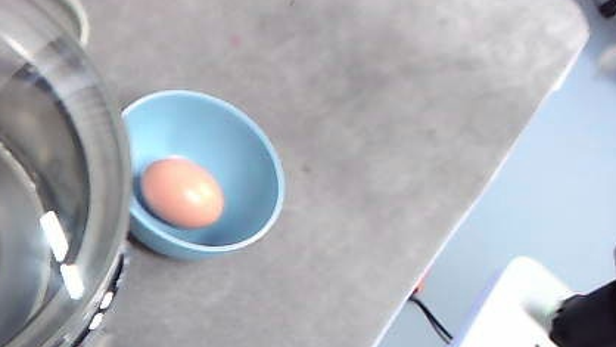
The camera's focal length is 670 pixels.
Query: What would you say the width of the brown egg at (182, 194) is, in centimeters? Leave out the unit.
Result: 5.9
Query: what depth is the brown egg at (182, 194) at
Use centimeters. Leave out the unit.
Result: 44.4
